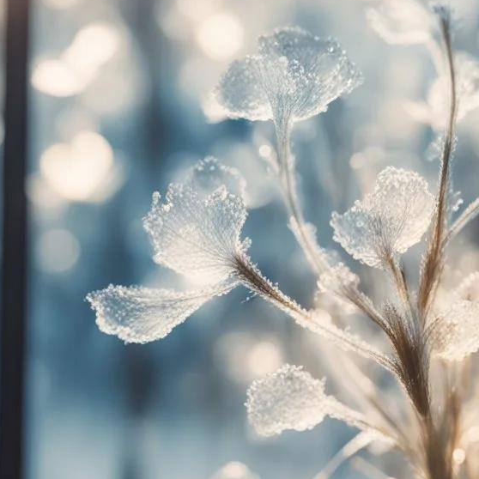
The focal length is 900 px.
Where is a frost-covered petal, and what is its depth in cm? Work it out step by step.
Pixel: (287, 77)
Edge pixels: (214, 95), (352, 63)
Apparent size = sqrt((352 - 214)**2 + (95 - 63)**2) = 142 px
Physical size ~ 2.1 cm
Distance = focal length * physical size / apparent size = 900 * 2.1 / 142 = 13.3 cm
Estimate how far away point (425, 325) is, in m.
0.13
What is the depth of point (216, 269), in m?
0.13
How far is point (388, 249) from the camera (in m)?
0.13
